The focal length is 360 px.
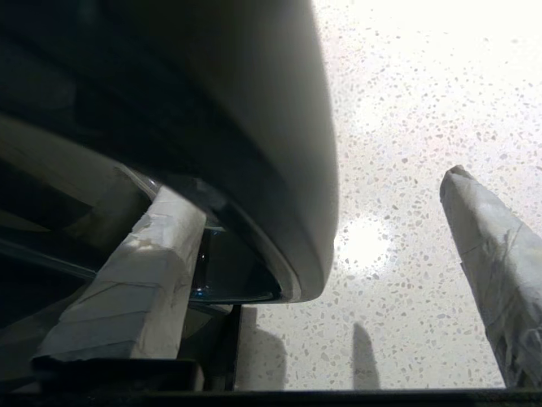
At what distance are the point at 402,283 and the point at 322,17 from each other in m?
0.243

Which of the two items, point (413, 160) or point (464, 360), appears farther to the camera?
point (413, 160)

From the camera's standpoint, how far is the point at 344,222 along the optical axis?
24.7 cm

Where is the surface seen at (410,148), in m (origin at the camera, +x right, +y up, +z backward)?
(0.104, 0.041, -0.263)

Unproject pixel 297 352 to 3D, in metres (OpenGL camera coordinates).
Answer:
(0.017, -0.090, -0.219)

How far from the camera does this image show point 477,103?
0.271 m

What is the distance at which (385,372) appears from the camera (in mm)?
207

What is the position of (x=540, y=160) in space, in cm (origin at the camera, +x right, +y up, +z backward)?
(19.2, 3.0, -24.5)

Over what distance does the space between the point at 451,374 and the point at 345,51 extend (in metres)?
0.254

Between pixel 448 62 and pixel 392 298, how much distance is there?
0.201 meters

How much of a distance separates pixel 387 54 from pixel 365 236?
163 millimetres

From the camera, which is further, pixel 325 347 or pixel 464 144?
pixel 464 144

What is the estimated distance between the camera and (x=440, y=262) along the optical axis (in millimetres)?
228

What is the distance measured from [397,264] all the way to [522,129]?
0.473 feet

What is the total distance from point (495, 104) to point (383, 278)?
0.165 meters

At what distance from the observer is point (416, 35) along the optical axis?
304 mm

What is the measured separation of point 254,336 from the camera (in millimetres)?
226

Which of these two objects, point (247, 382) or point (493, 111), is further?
point (493, 111)

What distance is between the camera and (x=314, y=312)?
0.743 feet

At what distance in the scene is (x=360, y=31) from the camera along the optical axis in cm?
31.2

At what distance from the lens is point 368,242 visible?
0.239 meters
